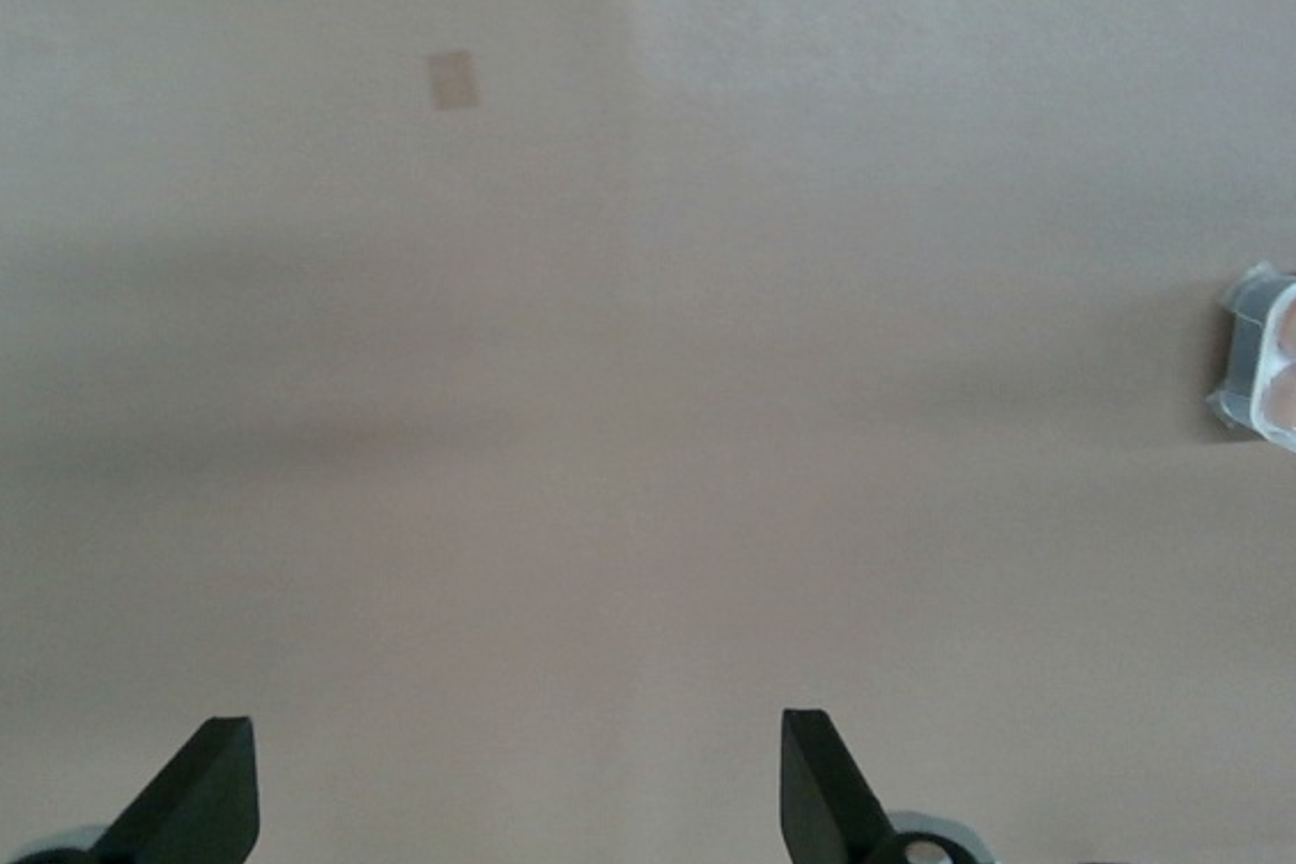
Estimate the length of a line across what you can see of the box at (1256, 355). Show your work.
Actual size ≈ 10.7 cm
Opposite edges: (1256, 265), (1256, 437)
Size in pixels = 437 - 265 = 172 px
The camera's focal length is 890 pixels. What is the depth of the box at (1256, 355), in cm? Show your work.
Distance from the camera = focal length × actual size / size in pixels = 890 × 10.7 / 172 = 55.4 cm
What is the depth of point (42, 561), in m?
0.556
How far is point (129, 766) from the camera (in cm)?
60.3
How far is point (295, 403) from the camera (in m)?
0.535
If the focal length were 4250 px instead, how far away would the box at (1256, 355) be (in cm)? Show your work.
Distance from the camera = focal length × actual size / size in pixels = 4250 × 10.7 / 172 = 264.4 cm
